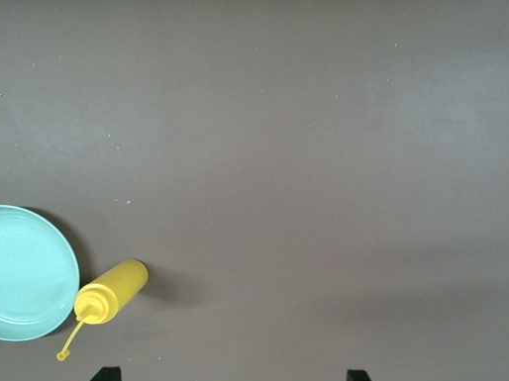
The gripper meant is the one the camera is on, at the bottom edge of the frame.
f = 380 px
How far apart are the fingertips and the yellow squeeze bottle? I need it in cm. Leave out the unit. 30.1
